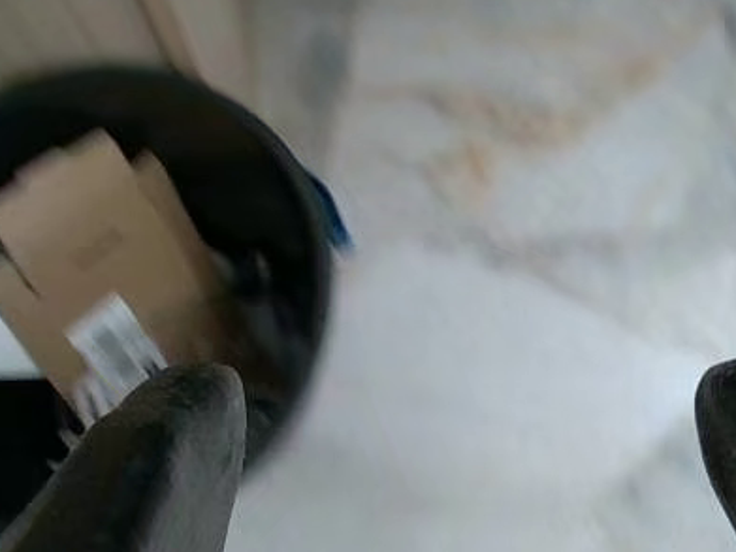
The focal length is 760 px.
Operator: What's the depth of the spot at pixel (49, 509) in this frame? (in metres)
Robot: 0.063 metres
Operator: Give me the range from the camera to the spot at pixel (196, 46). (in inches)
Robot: 21.1 inches
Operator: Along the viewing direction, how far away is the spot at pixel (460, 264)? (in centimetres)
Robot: 74.8 centimetres
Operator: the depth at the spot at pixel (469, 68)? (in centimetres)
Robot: 82.6 centimetres
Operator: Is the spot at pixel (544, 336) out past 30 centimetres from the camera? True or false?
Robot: True
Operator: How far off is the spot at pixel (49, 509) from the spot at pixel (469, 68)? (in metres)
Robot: 0.810 metres
